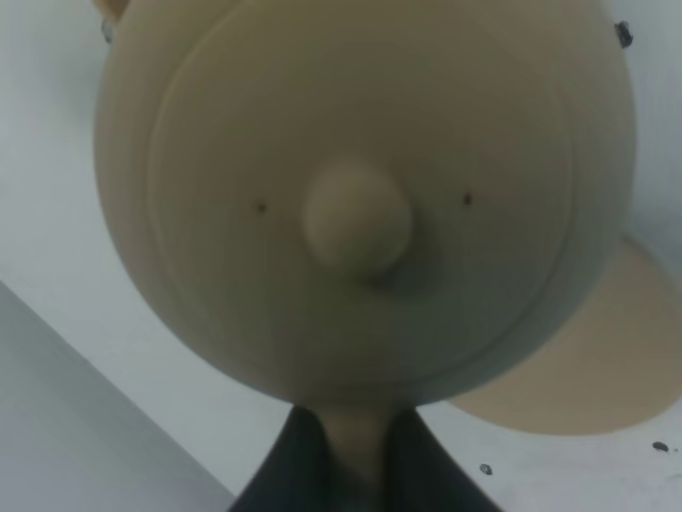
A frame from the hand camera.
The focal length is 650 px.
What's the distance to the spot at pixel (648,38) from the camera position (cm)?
16.6 centimeters
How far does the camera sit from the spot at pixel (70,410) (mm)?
482 millimeters
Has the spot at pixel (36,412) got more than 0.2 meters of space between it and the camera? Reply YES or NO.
YES
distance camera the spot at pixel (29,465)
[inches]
18.0 inches
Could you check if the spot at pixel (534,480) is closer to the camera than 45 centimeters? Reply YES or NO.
YES
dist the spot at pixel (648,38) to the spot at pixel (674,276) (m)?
0.081 meters
